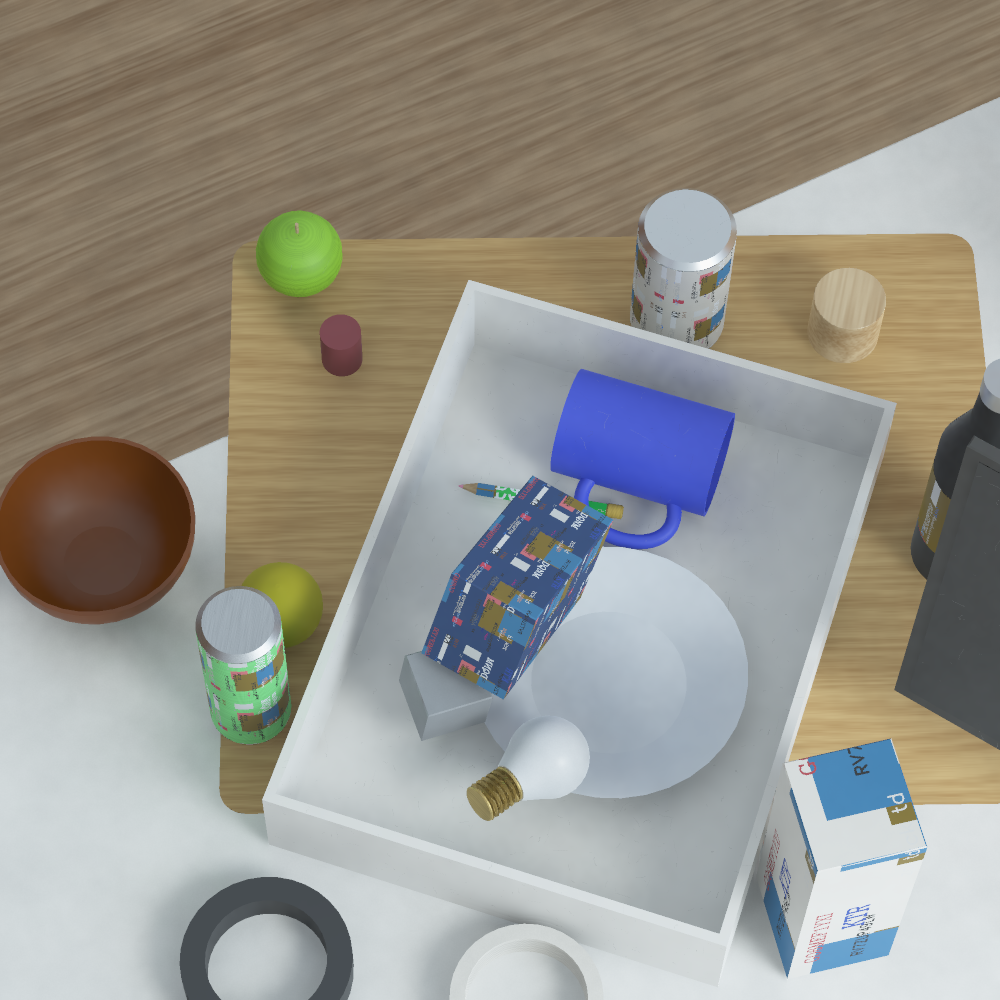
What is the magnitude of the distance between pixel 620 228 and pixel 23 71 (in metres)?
0.616

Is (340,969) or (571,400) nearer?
(340,969)

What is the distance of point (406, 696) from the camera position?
6.516ft

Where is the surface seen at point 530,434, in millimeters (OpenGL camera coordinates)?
(21, 45, -2116)

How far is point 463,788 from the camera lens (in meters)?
1.993

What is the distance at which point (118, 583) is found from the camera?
2.059 metres

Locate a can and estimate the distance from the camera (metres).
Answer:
(683, 266), 2.043 metres

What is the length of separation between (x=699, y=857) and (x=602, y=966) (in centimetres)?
9.6

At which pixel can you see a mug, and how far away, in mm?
(641, 449), 2037 mm

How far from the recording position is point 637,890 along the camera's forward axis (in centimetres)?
196.2

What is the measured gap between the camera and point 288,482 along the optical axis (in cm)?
210.0

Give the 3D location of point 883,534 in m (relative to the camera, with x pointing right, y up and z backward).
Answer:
(0.259, -0.023, -2.086)

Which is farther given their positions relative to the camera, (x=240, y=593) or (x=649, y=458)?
(x=649, y=458)

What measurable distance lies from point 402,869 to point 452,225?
3.786 feet

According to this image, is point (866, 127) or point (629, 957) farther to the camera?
point (866, 127)

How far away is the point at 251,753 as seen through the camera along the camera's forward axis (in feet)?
6.583

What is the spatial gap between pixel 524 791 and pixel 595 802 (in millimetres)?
78

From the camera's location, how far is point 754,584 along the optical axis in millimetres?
2064

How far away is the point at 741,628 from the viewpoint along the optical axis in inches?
80.67
